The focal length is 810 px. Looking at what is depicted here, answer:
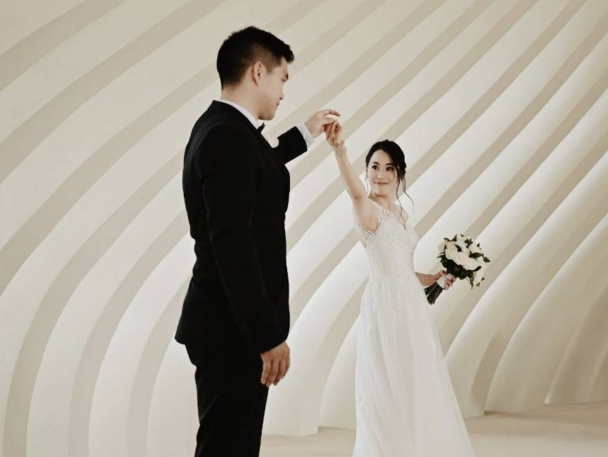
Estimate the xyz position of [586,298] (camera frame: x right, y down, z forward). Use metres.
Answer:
(3.54, 0.88, 10.10)

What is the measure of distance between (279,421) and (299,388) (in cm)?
47

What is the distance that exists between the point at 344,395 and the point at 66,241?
475 cm

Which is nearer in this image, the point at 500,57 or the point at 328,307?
the point at 500,57

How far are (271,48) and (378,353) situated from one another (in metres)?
3.06

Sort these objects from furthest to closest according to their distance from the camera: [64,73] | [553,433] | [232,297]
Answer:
[553,433]
[64,73]
[232,297]

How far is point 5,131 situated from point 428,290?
3308 mm

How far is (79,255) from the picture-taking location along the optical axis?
540 cm

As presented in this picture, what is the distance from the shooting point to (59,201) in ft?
16.0

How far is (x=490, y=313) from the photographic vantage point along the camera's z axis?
940 centimetres

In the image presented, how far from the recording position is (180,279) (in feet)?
22.1

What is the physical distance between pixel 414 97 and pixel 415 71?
476 millimetres

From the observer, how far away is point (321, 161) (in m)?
6.62

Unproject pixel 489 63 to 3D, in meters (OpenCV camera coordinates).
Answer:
(1.59, -1.42, 6.91)

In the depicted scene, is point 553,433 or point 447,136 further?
point 553,433

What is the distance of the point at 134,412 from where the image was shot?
20.7 feet

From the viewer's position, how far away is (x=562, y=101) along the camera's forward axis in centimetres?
766

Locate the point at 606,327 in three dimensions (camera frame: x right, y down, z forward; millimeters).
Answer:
(4057, 1325, 10800)

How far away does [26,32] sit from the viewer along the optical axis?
418 cm

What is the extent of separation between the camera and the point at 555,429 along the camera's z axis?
341 inches

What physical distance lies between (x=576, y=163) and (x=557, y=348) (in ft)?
10.0

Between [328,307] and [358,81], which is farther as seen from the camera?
[328,307]

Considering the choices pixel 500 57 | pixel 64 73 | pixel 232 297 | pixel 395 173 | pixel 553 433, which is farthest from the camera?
pixel 553 433
